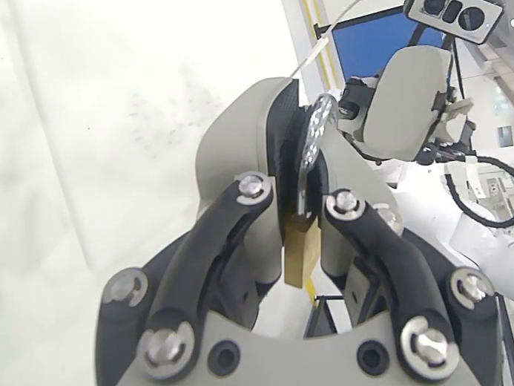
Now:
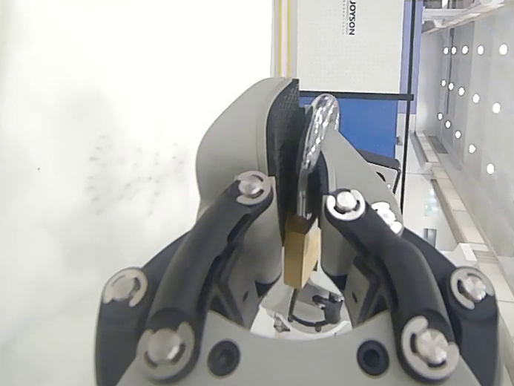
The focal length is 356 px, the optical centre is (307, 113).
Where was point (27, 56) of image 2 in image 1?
[45, 40]
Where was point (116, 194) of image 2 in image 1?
[164, 140]
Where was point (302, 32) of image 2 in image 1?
out of view
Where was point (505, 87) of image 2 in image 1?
out of view
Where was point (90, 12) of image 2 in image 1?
out of view
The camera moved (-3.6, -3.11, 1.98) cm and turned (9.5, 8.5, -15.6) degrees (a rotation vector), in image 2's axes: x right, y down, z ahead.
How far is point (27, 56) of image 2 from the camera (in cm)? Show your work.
Match in image 1: (45, 40)
Lens distortion: too large to triangulate
Estimated depth ~ 19.6 cm
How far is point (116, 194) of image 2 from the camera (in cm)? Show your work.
Match in image 1: (164, 140)
Lens distortion: small
With the camera's turn undone = (164, 140) rotated by (-9.5, -8.5, 15.6) degrees = (85, 153)
Parallax in y = 153 - 194 = -41 px
Pixels from centre = 153 - 113 = 40 px
Depth = (focal length * move down - pixels from centre * move ahead) / parallax = (356 * (-3.11) - 40 * 1.98) / (-41) = (-1107.16 - 79.2) / (-41) = -1186.36 / (-41) = 28.9 cm
